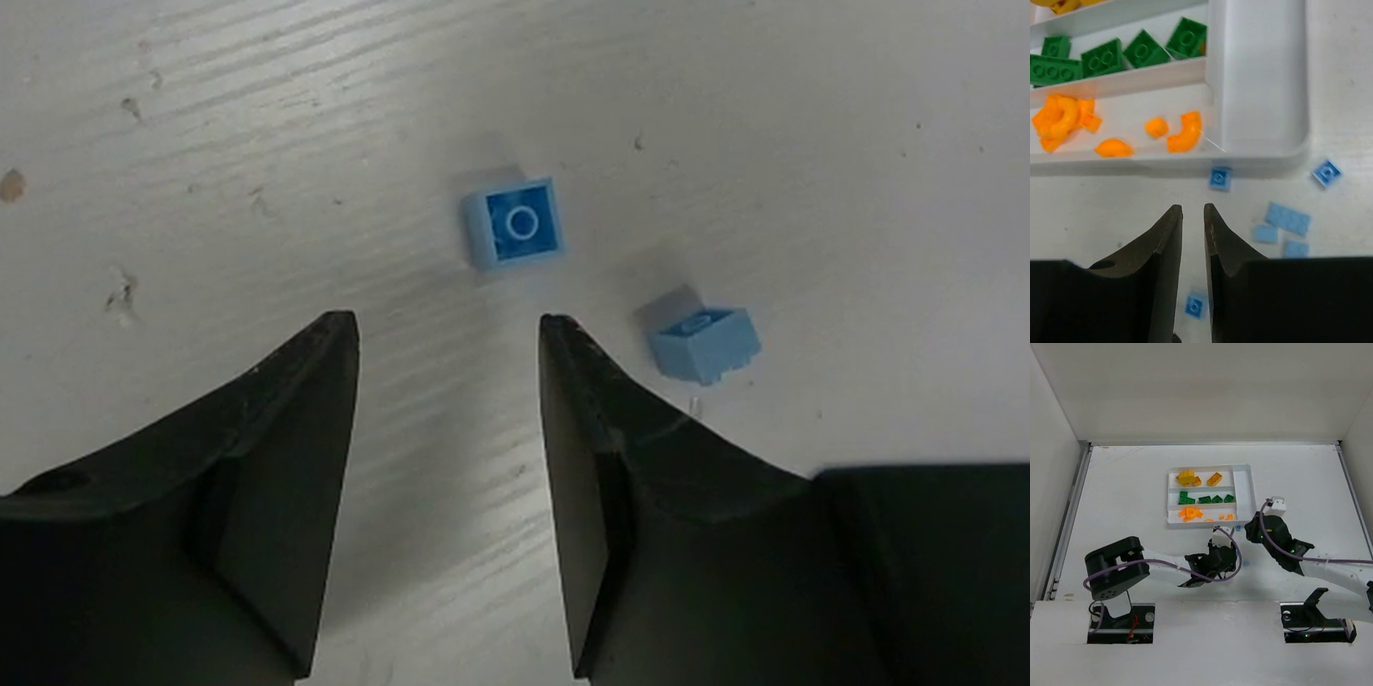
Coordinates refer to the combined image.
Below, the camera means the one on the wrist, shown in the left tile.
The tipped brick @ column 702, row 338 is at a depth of 16.7 cm.
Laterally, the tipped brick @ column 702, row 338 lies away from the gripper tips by 4.9 cm right.
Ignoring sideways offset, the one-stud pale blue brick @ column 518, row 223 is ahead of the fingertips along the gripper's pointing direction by 2.5 cm.
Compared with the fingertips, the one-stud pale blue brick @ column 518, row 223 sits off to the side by 1.2 cm right.
